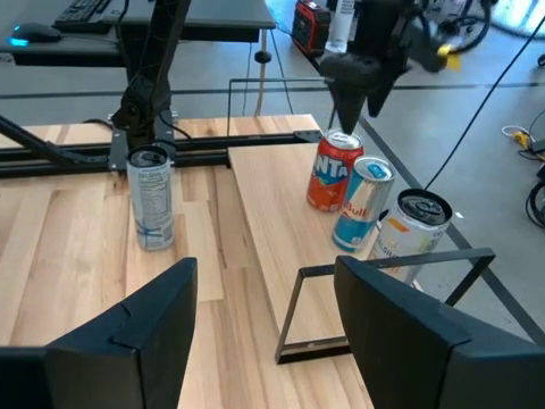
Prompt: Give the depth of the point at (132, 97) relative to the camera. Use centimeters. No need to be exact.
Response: 58cm

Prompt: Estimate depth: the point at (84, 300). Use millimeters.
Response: 476mm

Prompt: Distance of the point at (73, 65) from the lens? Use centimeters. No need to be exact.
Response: 96cm

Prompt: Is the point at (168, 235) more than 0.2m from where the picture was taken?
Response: yes

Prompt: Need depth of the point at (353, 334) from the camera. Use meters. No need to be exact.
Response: 0.09m

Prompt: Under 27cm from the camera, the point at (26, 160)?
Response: no

